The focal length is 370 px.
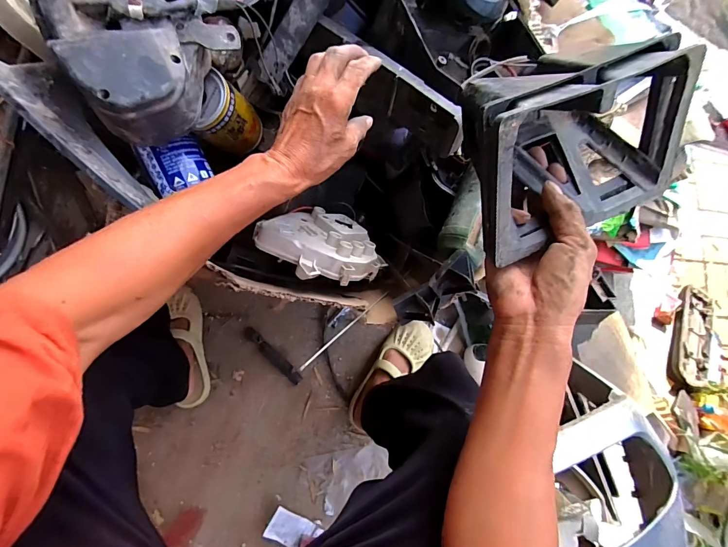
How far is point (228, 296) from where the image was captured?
0.79 m

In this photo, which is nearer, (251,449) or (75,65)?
(75,65)

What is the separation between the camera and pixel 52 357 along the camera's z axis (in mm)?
204

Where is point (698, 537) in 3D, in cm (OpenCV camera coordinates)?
(95.6, 75.2, 106.5)

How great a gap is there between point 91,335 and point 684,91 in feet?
1.47

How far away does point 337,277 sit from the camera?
1.414 feet

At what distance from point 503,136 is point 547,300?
119mm

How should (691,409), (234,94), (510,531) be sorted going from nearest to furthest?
(510,531) → (234,94) → (691,409)

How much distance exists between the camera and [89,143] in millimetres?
315

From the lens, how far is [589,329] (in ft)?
3.39

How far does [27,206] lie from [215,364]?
0.50m

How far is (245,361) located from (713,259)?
161.8cm

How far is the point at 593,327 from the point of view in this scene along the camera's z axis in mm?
1026

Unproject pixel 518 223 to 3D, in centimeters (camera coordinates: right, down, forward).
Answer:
(12.0, -3.9, 28.9)

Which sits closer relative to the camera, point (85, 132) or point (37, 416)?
point (37, 416)

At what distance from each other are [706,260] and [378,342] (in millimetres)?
1313

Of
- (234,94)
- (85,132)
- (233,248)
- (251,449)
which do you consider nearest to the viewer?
(85,132)

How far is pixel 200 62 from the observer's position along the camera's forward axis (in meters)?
0.35

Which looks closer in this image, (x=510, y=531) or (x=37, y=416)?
(x=37, y=416)

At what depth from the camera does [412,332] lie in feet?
2.48

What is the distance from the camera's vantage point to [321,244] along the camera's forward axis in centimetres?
44.0

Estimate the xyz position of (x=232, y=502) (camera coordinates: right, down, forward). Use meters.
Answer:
(-0.261, 0.453, 0.736)

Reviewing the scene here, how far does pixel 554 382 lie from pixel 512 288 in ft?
0.24
